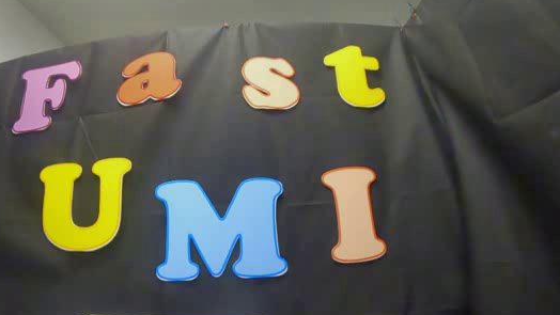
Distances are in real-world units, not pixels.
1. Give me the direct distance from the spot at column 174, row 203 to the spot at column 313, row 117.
roughly 50.2 cm
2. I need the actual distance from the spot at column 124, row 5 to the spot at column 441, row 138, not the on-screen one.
255.4 cm or so.
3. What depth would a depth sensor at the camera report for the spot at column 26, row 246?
Maybe 79.6 cm.
